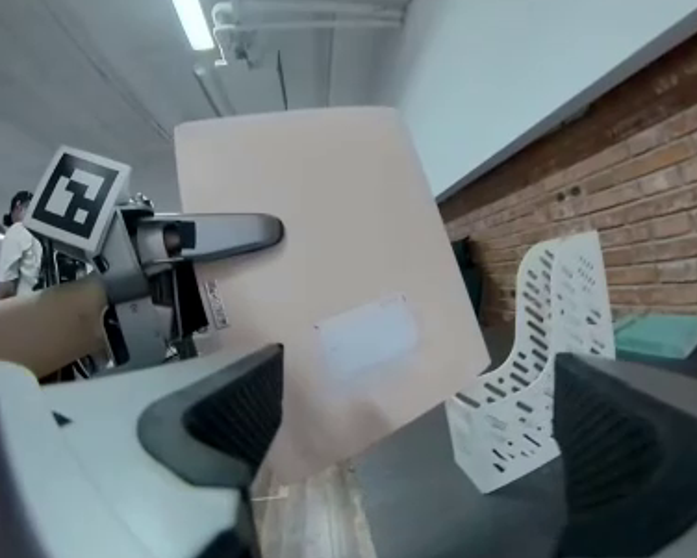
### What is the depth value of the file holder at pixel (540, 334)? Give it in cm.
Approximately 38 centimetres.

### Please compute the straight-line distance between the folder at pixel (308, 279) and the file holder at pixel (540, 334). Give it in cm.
Approximately 36 centimetres.

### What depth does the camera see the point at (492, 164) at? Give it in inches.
Approximately 39 inches.

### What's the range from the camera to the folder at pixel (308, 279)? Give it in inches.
Approximately 10 inches.

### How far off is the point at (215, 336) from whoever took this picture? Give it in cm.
Approximately 23 centimetres.

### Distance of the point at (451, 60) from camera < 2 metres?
Yes.

